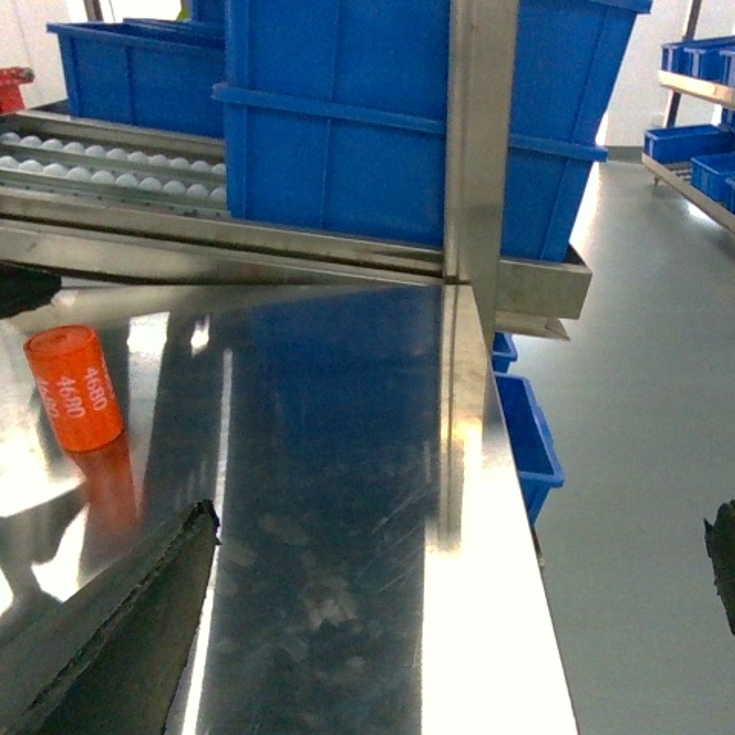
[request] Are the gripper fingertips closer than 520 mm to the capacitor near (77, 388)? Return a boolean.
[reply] True
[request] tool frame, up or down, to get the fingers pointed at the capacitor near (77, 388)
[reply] Down
